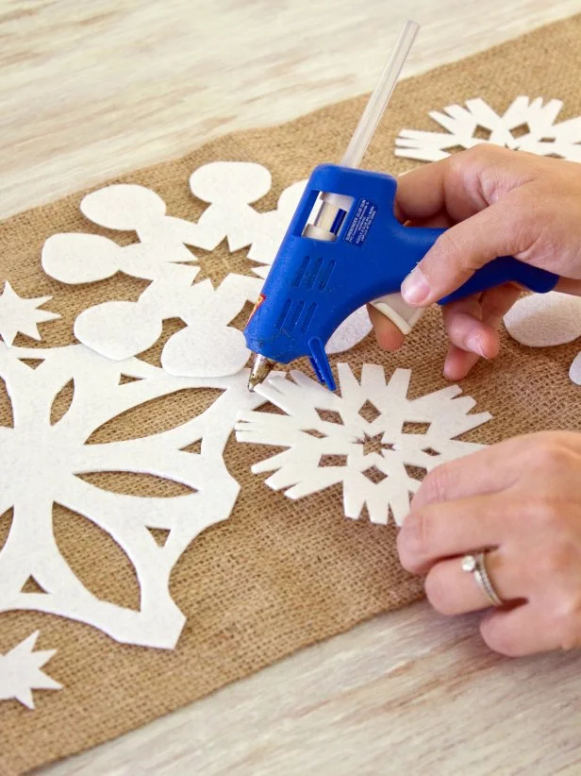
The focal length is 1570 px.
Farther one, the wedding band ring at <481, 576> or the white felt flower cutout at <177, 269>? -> the white felt flower cutout
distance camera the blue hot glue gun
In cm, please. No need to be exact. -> 62 cm
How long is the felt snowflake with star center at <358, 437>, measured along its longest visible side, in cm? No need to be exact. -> 10 cm
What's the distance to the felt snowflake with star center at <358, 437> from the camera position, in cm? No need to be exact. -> 62 cm
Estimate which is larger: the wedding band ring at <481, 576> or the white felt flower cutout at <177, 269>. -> the white felt flower cutout
